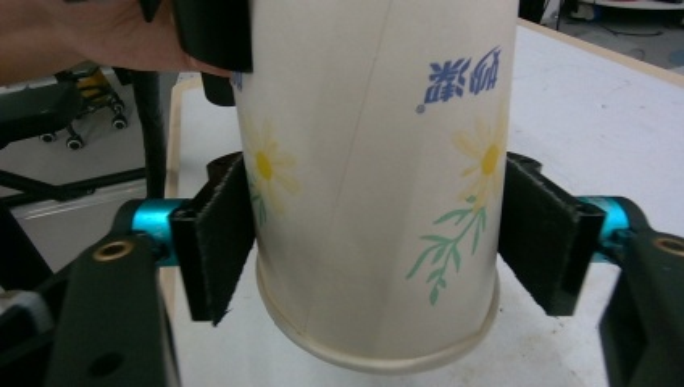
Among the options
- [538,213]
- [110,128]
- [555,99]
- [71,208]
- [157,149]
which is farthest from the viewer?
[110,128]

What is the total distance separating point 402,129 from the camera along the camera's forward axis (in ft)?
0.223

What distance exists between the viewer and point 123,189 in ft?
4.785

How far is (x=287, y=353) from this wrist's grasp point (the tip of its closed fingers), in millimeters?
120

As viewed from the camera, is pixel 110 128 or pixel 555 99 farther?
pixel 110 128

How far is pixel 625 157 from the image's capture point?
0.938 feet

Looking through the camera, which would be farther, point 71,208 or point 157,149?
point 71,208

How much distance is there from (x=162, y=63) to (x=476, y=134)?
0.156 m

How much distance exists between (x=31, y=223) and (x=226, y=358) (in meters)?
1.626

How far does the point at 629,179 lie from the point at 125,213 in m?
0.328

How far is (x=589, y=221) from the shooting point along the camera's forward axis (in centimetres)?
7.3

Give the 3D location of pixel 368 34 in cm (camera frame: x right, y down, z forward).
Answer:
(0.5, -2.8, 6.2)

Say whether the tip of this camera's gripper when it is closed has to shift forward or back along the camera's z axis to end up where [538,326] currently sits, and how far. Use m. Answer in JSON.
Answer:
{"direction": "forward", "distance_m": 0.077}

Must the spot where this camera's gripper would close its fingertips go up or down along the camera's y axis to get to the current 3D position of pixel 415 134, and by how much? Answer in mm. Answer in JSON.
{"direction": "up", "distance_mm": 18}

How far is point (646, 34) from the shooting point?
202.0cm

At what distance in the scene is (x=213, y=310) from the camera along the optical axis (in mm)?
81

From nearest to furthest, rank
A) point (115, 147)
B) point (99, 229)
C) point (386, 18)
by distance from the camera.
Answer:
point (386, 18) < point (99, 229) < point (115, 147)

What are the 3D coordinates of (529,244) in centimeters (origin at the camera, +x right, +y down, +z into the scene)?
(4.8, 1.3, 8.9)

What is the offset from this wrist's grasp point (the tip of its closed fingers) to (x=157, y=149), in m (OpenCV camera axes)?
(-0.158, -0.042, 0.170)

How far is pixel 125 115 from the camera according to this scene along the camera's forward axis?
6.322 ft

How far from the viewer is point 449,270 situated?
83 mm

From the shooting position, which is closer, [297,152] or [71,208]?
[297,152]

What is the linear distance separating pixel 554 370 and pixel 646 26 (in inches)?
111.20

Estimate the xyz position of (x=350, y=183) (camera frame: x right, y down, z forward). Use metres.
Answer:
(0.002, -0.002, 0.073)

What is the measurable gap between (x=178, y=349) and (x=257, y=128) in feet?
0.577

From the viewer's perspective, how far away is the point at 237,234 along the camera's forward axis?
9.4 cm

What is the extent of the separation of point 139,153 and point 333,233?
182.5 centimetres
